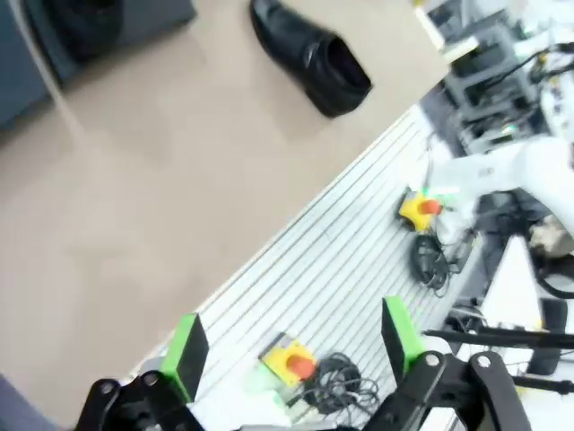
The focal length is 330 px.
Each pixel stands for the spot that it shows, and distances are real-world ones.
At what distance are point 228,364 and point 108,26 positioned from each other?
0.586 m

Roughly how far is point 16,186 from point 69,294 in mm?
157

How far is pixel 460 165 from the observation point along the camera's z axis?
786 mm

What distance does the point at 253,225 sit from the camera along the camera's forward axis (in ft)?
1.552

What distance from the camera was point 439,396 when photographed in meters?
0.087

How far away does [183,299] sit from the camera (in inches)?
16.24

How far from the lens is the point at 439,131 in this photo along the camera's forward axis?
2210 millimetres

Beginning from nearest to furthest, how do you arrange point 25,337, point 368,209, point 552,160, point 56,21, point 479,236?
1. point 56,21
2. point 25,337
3. point 552,160
4. point 368,209
5. point 479,236

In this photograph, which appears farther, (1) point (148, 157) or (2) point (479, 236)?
(2) point (479, 236)

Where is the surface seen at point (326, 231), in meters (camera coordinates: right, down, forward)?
(0.078, 0.021, 0.705)

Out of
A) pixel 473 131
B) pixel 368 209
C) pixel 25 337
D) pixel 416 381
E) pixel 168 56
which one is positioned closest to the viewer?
pixel 416 381

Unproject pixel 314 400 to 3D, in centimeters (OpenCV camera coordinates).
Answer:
(4.9, 38.1, 62.1)

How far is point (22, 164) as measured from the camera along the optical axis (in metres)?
0.312

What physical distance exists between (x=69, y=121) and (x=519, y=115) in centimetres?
287.1

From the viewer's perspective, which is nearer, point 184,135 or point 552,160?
point 184,135

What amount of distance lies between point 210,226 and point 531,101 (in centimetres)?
246.8

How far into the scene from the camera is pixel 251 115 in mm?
483

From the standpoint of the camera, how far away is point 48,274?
324mm

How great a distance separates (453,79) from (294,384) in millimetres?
2426

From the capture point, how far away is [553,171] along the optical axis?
531 millimetres

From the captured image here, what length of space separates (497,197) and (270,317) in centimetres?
175.1

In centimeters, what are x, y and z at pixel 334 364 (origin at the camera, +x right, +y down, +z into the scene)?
(9.7, 31.5, 67.2)

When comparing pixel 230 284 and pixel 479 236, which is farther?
pixel 479 236
